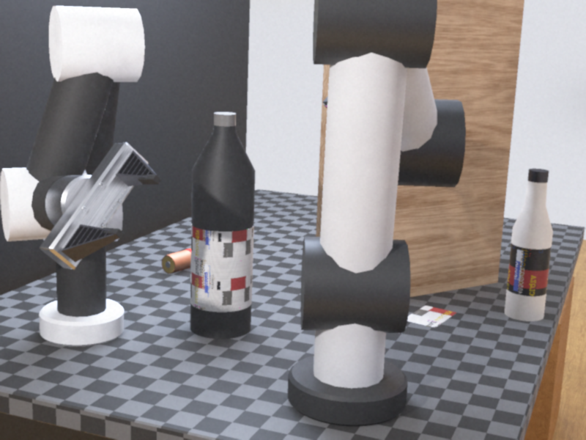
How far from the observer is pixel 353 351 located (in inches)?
39.10

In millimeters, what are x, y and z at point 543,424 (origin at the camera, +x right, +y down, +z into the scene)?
(709, 576, 2487)

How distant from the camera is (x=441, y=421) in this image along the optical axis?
1008 millimetres

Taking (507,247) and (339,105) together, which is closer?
(339,105)

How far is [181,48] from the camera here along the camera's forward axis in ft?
6.275

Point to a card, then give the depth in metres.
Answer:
(430, 316), 1.361 metres

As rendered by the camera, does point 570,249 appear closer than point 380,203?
No

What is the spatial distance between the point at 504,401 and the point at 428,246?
424mm

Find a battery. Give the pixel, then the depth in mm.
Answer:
(176, 261), 1521 mm

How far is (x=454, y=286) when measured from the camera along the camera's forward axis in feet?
4.929

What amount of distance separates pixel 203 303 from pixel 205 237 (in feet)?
0.316

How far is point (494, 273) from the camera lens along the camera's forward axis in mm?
1546

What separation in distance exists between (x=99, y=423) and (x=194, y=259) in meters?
0.300

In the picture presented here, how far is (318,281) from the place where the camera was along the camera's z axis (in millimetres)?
965

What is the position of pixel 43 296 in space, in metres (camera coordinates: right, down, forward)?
(-0.392, 0.120, 1.385)

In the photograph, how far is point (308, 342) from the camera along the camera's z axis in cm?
123.4

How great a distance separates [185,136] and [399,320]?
1.104 metres

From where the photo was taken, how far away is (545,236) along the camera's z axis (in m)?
1.331

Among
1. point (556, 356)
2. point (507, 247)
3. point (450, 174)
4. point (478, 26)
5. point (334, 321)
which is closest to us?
point (334, 321)
